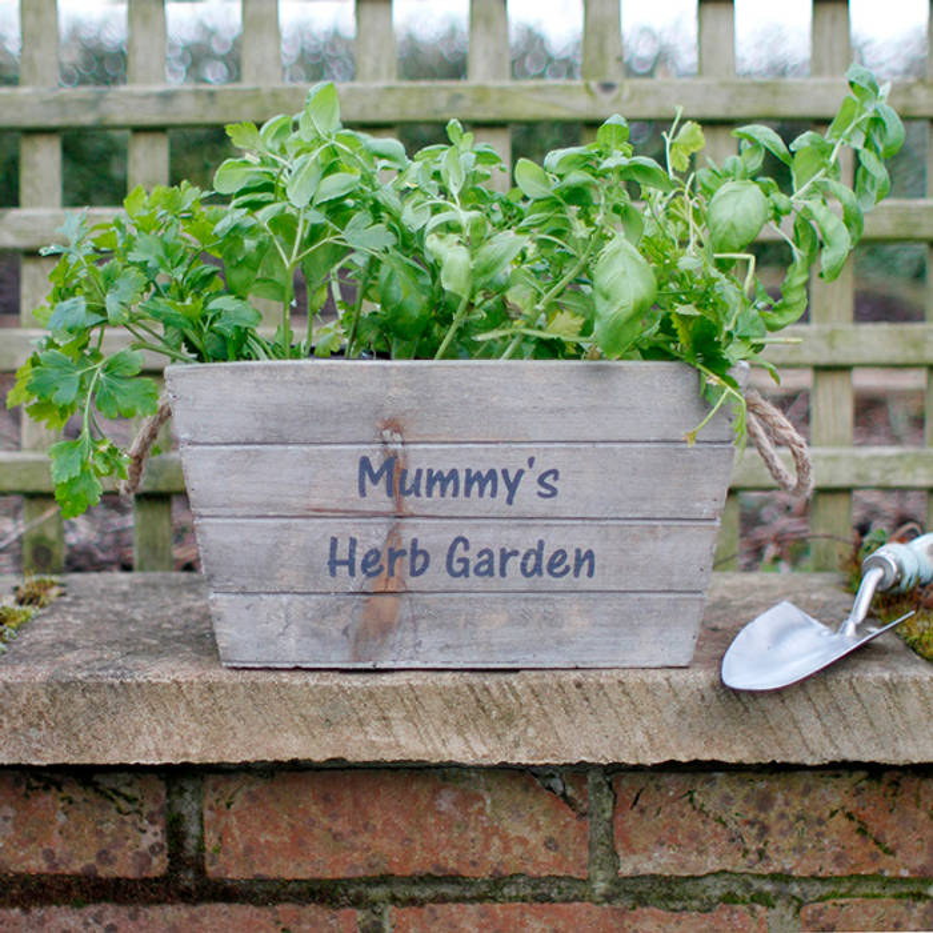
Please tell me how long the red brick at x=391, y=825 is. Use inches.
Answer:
I make the red brick at x=391, y=825 about 8.8in.
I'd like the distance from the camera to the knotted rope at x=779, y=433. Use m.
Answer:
Somewhere near 0.867m.
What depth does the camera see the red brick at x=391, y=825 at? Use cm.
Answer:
I'd estimate 91.5cm.
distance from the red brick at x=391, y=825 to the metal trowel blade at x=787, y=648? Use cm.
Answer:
My estimate is 25.3cm.
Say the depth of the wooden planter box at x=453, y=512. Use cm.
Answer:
It's 83.2cm away.
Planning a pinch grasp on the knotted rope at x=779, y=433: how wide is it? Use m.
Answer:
I'd estimate 0.024m.
